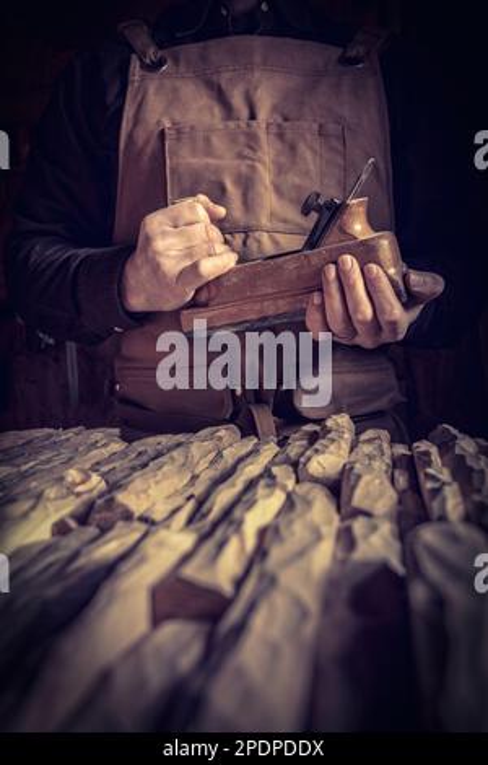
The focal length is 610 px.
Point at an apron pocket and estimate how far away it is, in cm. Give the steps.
Pixel: (256, 170)
Edge pixels: (165, 165), (345, 173)
Size in the image = √((345 - 165)² + (173 - 165)²) = 180 px
True size ≈ 20.6 cm
Depth = focal length · true size / size in the image = 610 · 20.6 / 180 = 69.8 cm
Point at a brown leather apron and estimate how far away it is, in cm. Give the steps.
Pixel: (261, 183)
Edge pixels: (212, 424), (267, 39)
Size in the image = √((267 - 212)² + (424 - 39)²) = 389 px
True size ≈ 44.6 cm
Depth = focal length · true size / size in the image = 610 · 44.6 / 389 = 69.9 cm
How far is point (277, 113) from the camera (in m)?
0.701
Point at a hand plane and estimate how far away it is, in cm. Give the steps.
Pixel: (300, 267)
Edge pixels: (184, 331), (391, 231)
Size in the image = √((391 - 184)² + (331 - 231)²) = 230 px
True size ≈ 21.3 cm
Depth = focal length · true size / size in the image = 610 · 21.3 / 230 = 56.5 cm
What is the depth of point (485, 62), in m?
0.842
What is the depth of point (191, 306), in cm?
61.2
